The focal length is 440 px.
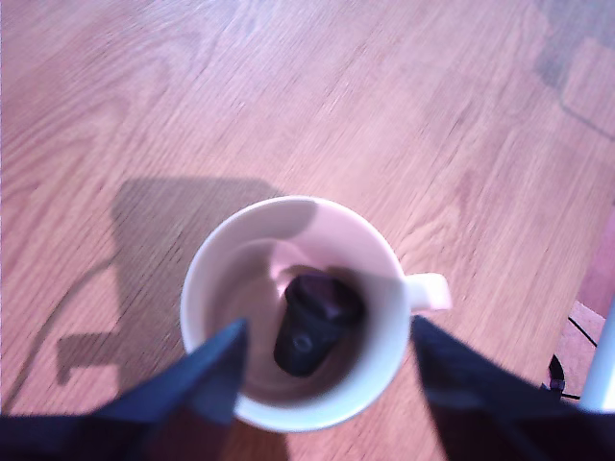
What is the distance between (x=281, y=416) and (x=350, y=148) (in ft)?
0.564

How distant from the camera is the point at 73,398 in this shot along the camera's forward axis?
0.665 feet

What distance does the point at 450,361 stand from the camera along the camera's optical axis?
100 mm

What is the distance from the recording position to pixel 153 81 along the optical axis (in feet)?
0.869

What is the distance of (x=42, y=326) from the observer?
0.211 m

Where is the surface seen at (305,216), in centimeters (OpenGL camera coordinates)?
(-0.1, 0.6, -17.3)

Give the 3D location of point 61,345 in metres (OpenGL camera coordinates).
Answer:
(-0.117, -0.055, -0.209)

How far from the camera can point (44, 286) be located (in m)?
0.217

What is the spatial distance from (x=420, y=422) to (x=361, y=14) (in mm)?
264

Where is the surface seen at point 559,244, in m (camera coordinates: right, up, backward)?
(0.155, -0.009, -0.269)

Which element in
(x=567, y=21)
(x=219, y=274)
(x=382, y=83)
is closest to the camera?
(x=219, y=274)

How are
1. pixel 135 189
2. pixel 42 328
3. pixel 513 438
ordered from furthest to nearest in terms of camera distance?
pixel 135 189 > pixel 42 328 > pixel 513 438

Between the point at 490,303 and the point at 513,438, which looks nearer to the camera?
the point at 513,438

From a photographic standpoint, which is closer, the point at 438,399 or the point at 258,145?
the point at 438,399

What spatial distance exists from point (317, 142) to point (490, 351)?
0.509 feet

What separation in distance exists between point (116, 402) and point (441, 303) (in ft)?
0.418

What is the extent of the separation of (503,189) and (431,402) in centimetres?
19.9

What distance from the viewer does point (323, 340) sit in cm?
19.3

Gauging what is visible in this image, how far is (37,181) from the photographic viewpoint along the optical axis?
234 mm

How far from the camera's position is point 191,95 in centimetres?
26.6

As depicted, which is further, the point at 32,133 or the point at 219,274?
the point at 32,133

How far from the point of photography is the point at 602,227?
0.278 m

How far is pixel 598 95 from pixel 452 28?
116 mm
